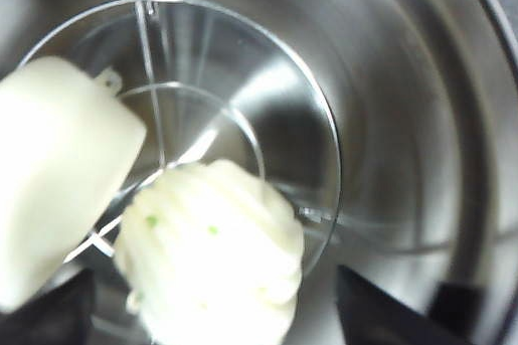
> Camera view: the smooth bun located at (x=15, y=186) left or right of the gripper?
Left for the smooth bun located at (x=15, y=186).
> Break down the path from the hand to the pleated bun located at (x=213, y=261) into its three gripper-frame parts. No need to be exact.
0 cm left, 1 cm up and 1 cm back.
